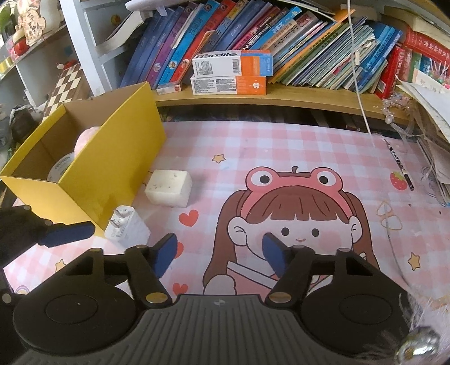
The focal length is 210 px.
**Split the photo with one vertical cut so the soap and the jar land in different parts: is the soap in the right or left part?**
Right.

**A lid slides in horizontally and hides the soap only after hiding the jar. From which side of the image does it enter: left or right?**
Left.

